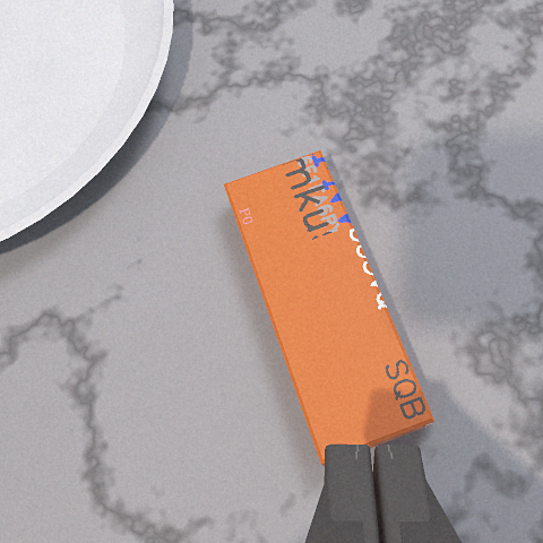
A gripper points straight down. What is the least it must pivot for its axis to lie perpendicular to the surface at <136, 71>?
About 31°.
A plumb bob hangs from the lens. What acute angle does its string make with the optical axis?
About 21°.
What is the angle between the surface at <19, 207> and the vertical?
About 59°.
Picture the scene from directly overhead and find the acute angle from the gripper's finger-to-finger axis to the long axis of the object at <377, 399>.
About 70°.
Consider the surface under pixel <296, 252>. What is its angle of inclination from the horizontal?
About 0°.
